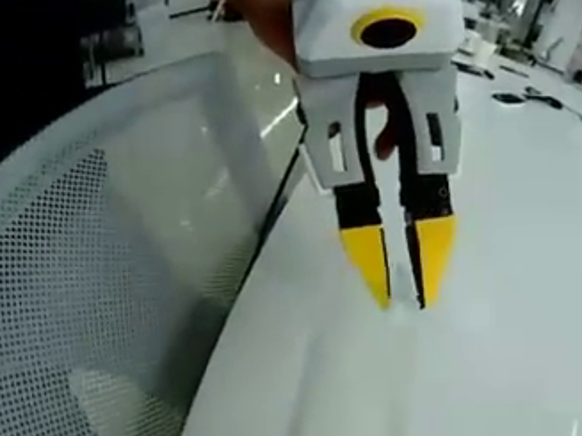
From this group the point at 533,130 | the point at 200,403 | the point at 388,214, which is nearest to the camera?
the point at 200,403

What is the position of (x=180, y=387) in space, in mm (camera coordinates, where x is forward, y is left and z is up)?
(232, 81, -108)

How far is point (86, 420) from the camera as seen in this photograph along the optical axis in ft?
0.56

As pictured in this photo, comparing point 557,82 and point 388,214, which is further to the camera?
point 557,82

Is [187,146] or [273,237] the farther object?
[273,237]

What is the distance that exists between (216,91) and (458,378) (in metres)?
0.31

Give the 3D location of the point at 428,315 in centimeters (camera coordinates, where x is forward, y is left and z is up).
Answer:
(27.4, -10.7, -7.7)

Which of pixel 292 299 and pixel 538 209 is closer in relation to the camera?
pixel 292 299

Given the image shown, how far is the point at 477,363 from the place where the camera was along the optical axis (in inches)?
9.41

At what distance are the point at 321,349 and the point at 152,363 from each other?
0.12m

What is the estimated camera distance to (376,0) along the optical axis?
0.13 meters

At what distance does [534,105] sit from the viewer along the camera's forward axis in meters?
0.83

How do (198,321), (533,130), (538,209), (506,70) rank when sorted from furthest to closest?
(506,70) > (533,130) > (538,209) > (198,321)

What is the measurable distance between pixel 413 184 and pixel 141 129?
19.4 cm

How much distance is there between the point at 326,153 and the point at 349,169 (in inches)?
0.61

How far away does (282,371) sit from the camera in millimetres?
235

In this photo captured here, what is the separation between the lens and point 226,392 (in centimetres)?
22.2

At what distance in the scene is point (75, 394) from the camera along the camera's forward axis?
0.17 metres

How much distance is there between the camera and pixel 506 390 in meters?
0.22

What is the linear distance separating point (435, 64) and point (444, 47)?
0.02m

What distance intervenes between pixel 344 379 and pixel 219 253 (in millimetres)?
144

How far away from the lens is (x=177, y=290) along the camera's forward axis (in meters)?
0.27

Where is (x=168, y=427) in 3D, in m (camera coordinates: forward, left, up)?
(0.209, 0.088, -0.127)
